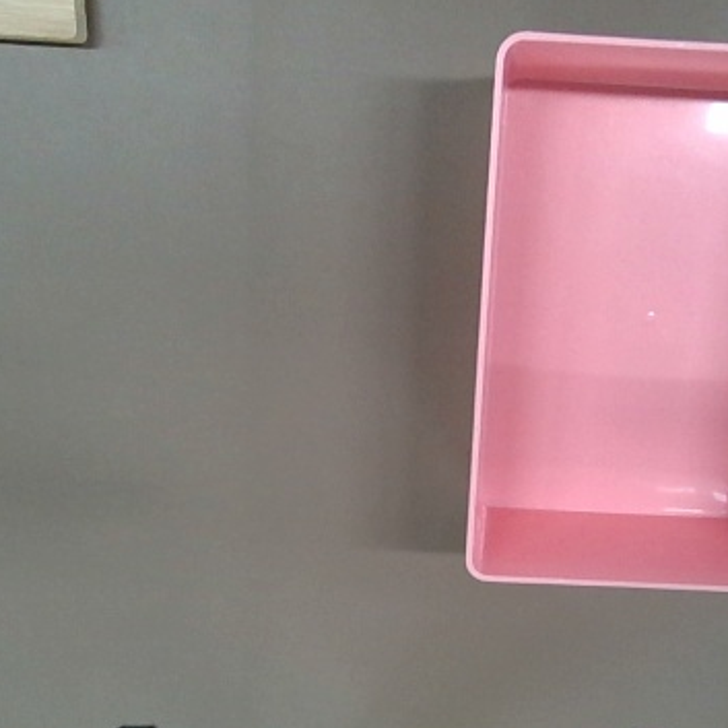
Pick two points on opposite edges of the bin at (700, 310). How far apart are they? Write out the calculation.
Real size ~ 32.0 cm
Edge pixels: (690, 589), (723, 45)
Apparent size = sqrt((723 - 690)**2 + (589 - 45)**2) = 545 px
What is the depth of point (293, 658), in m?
0.653
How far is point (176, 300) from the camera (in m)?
0.558
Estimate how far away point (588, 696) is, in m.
0.660
